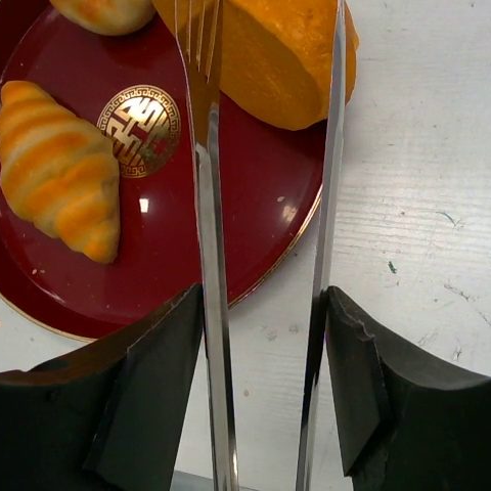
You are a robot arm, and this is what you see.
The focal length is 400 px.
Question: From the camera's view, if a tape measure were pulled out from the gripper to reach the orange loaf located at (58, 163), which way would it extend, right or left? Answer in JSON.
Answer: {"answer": "left"}

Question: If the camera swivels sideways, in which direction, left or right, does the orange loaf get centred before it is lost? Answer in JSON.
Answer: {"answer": "left"}

